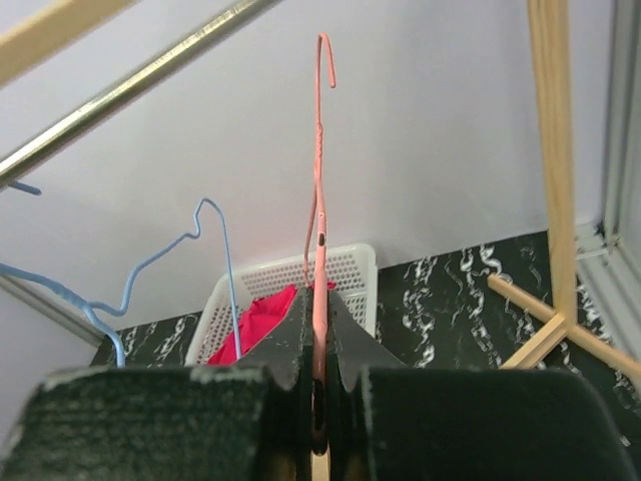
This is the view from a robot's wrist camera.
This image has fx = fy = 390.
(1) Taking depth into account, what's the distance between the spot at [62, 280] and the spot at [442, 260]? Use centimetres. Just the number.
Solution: 83.6
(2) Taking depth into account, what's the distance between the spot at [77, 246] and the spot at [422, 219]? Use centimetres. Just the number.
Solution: 69.2
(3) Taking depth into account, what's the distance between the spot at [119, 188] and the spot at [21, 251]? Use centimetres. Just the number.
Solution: 33.1
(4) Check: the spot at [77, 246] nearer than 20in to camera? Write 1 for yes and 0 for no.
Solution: 0
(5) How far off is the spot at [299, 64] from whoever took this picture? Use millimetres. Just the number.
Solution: 520
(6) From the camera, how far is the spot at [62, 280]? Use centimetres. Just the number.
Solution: 88.7
